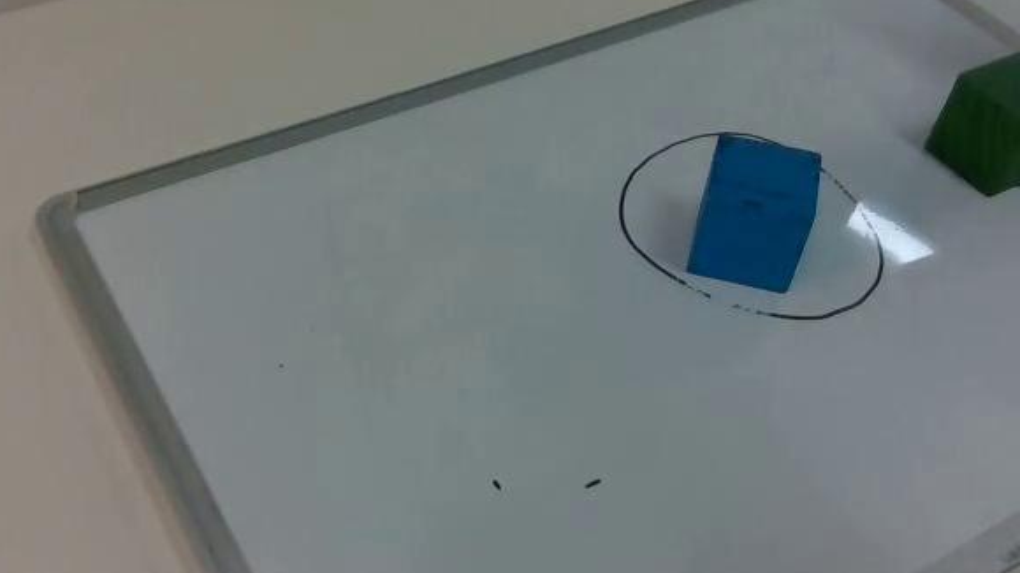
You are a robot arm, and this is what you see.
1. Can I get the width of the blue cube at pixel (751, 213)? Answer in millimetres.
50 millimetres
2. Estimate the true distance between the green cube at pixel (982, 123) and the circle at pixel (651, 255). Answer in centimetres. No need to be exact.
19 centimetres
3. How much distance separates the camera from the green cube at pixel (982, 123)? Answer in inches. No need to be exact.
It's 22 inches away.
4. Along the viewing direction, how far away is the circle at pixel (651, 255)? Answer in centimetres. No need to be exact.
It's roughly 55 centimetres from the lens.
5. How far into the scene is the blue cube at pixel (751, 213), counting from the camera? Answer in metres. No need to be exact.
The blue cube at pixel (751, 213) sits about 0.49 metres away.
